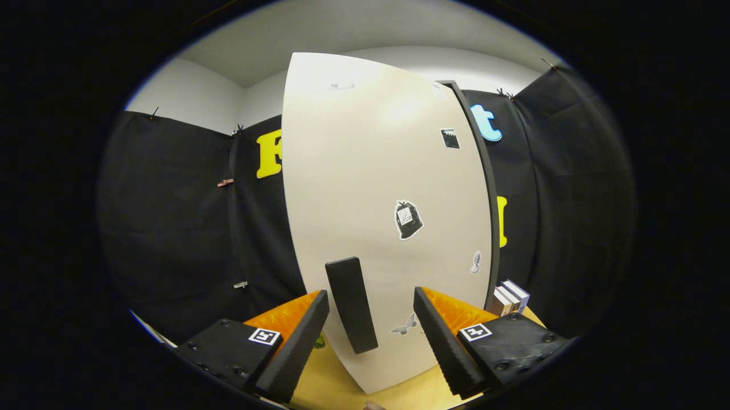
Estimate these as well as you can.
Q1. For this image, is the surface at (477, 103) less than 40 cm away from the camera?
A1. No.

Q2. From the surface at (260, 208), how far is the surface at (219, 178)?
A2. Approx. 35.2 cm.

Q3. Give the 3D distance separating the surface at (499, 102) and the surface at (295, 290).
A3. Approx. 163.3 cm.

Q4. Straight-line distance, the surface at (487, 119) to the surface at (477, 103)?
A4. Approx. 12.7 cm.

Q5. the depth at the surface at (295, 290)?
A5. Approx. 80.4 cm.

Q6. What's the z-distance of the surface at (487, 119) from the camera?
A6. Approx. 70.7 cm.

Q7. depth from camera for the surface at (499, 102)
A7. Approx. 69.0 cm.

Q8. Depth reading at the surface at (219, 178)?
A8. Approx. 77.1 cm.

